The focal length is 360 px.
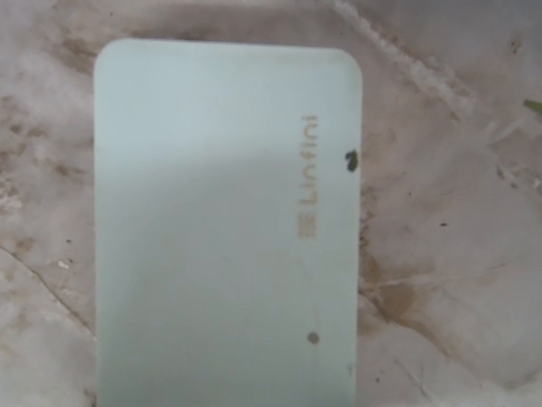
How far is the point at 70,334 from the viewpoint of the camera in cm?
9.9

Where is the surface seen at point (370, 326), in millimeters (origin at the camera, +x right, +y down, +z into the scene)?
(32, 38, 120)

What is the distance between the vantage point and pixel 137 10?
105 mm

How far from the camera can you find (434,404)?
0.124 meters

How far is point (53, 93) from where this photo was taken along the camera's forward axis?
0.099 metres

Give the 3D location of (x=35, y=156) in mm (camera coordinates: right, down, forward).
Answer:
(-69, -13, 98)

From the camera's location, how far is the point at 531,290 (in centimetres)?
13.3

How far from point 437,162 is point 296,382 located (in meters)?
0.080

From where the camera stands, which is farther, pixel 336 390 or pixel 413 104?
pixel 413 104

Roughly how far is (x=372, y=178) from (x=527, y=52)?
2.59 inches

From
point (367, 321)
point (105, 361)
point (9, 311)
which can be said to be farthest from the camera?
point (367, 321)

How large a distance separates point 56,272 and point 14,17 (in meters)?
0.069

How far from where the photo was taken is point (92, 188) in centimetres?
10.1

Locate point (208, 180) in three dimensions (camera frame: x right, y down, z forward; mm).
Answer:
(-14, -5, 80)

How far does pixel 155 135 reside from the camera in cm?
7.6

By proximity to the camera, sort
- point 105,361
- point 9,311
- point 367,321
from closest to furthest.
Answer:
point 105,361, point 9,311, point 367,321

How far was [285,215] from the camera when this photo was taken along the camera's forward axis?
0.086 meters

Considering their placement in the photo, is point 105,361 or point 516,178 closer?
point 105,361

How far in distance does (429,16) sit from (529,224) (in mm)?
73

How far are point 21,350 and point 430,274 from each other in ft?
0.426

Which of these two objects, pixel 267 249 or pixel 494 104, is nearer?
pixel 267 249

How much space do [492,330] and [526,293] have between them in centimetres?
1.7

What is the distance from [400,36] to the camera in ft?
0.403
